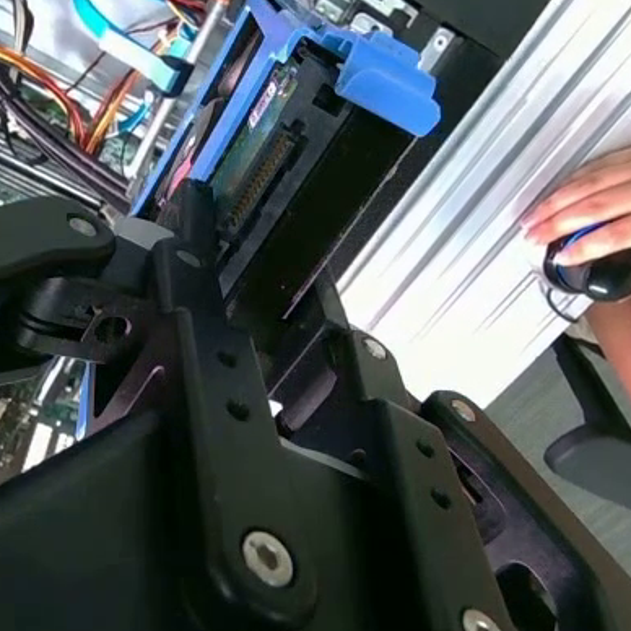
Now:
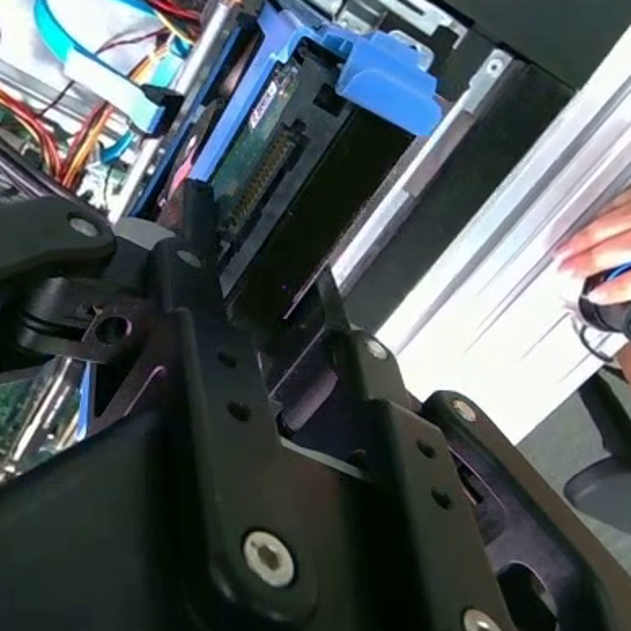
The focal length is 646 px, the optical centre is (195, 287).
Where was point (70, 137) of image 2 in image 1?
[91, 112]
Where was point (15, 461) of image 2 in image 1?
[38, 405]
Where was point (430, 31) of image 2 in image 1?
[388, 14]
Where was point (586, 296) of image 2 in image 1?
[550, 261]
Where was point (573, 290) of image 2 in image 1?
[538, 256]
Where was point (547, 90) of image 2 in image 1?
[481, 60]
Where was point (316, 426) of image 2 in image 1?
on the gripper
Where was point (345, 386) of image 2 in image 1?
on the gripper
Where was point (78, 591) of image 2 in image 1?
on the gripper
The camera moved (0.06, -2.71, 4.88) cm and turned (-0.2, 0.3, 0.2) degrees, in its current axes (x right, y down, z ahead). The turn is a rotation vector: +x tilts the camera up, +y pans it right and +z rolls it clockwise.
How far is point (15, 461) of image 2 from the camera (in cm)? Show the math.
Match in image 1: (38, 405)
Lens distortion: small
Corrected for the turn = (38, 405) rotated by (0.2, -0.3, -0.2) degrees = (35, 403)
Shift in y = 403 - 461 = -58 px
Pixels from centre = 403 - 287 = 116 px
Depth = (focal length * move down - pixels from centre * move ahead) / shift = (646 * (-2.71) - 116 * 4.88) / (-58) = (-1750.66 - 566.08) / (-58) = -2316.74 / (-58) = 39.9 cm
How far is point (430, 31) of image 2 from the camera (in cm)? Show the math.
Match in image 1: (388, 14)
Lens distortion: small
Corrected for the turn = (388, 14) rotated by (0.2, -0.3, -0.2) degrees = (384, 11)
Shift in x = 384 - 430 = -46 px
Pixels from centre = 384 - 195 = 189 px
Depth = (focal length * move right - pixels from centre * move ahead) / shift = (646 * 0.06 - 189 * 4.88) / (-46) = (38.76 - 922.32) / (-46) = -883.56 / (-46) = 19.2 cm
